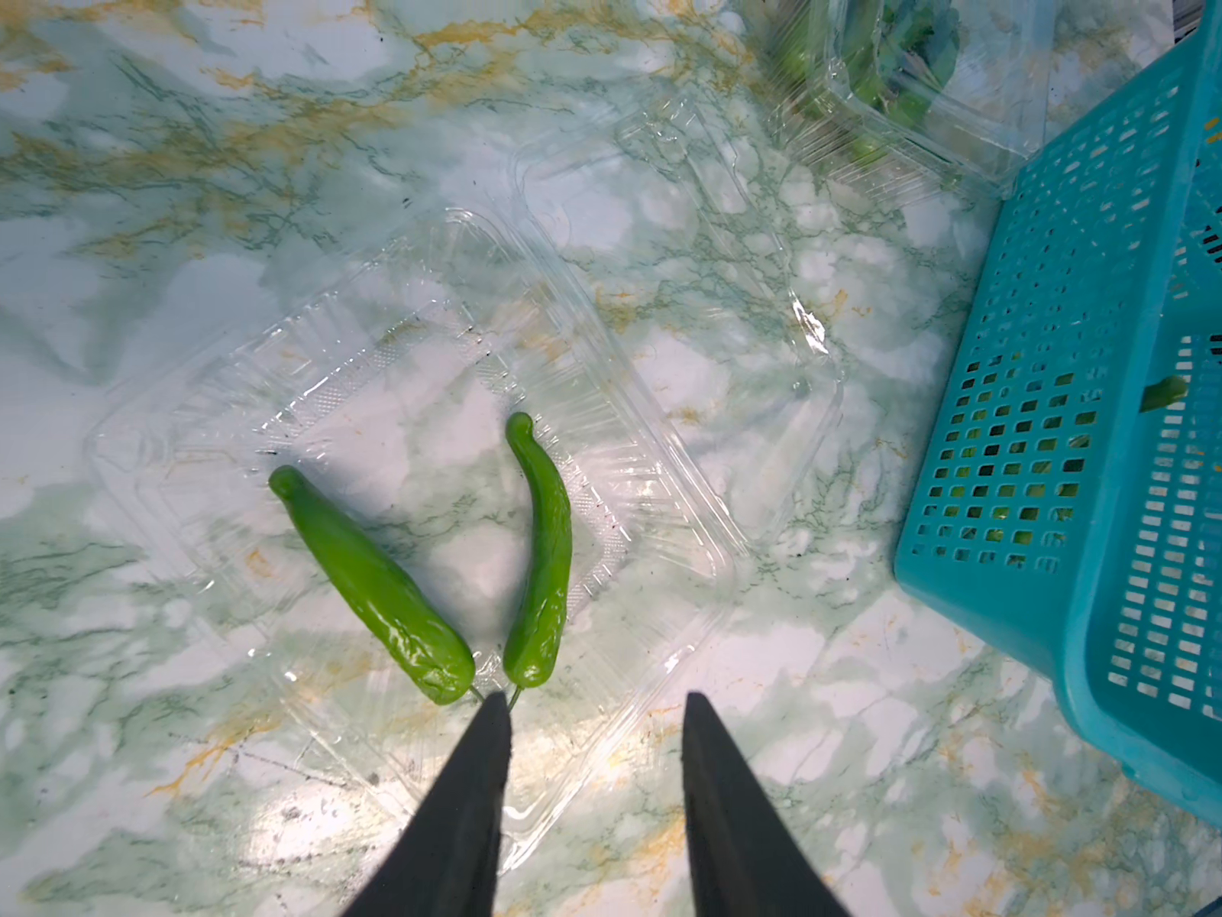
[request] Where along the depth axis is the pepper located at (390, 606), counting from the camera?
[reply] Close to 18.2 centimeters.
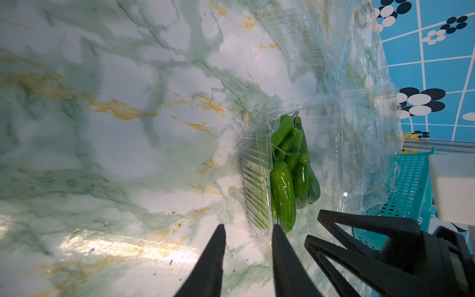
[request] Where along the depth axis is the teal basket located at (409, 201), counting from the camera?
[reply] Close to 36.3 centimeters.
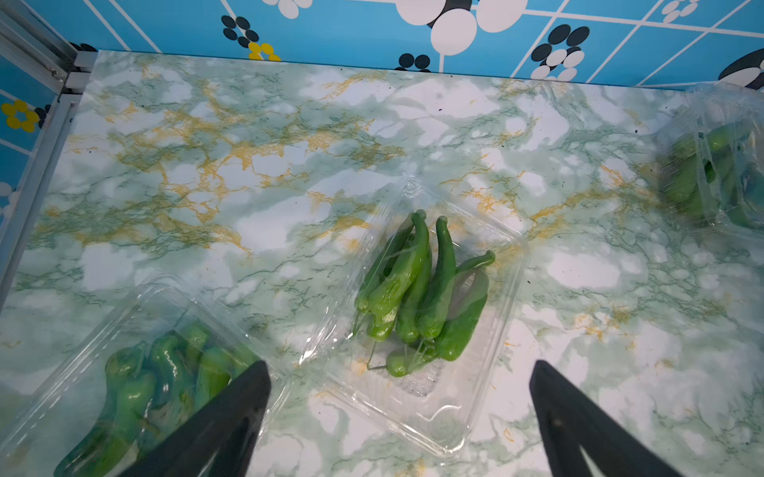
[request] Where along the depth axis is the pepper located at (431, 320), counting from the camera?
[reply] Close to 21.7 centimeters.
